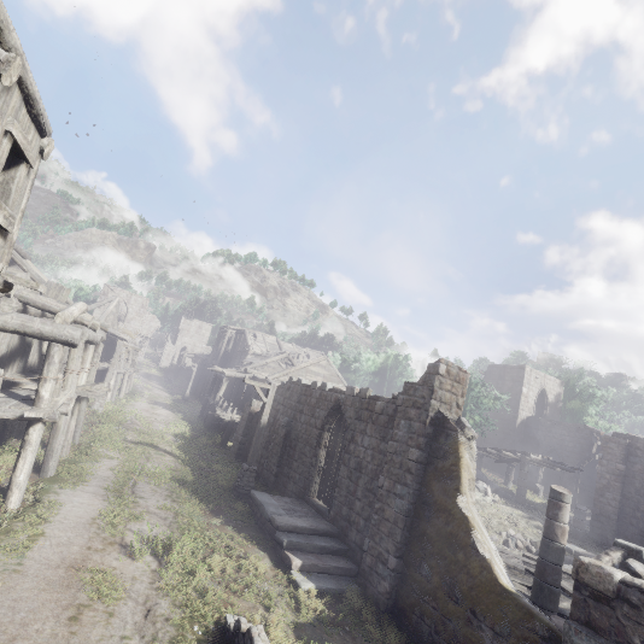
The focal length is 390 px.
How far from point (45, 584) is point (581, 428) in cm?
3709

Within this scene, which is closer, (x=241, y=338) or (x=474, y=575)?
(x=474, y=575)

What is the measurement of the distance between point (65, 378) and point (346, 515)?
414 inches

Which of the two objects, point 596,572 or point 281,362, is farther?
point 281,362

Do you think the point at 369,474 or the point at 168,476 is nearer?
the point at 369,474

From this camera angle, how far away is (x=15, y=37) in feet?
15.7

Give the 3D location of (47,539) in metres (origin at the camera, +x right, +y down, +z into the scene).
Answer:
(-6.23, 4.94, 8.38)

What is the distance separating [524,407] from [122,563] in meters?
36.8

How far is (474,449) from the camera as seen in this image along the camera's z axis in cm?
1047

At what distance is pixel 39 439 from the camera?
10096mm

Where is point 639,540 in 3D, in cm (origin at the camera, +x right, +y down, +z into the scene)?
(1734, 1202, 2244)

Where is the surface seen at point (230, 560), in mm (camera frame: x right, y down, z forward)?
(-2518, 6520, 10450)

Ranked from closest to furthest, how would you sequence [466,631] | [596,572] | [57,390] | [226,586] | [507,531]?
[596,572]
[466,631]
[226,586]
[57,390]
[507,531]

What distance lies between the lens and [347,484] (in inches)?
540

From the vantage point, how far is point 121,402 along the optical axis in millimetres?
30922

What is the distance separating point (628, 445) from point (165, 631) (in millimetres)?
27032

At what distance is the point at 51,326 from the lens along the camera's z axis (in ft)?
34.5

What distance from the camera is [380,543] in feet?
36.3

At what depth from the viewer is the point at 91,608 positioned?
275 inches

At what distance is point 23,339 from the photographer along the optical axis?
528 inches

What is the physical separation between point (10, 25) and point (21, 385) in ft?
36.4

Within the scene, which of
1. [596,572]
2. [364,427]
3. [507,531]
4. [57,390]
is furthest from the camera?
[507,531]

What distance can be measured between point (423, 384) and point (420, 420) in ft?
3.50
